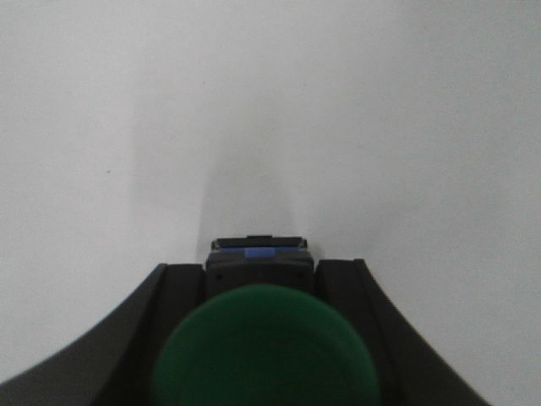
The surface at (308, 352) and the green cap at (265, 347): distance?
0.8 cm
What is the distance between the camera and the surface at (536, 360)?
15.1 cm
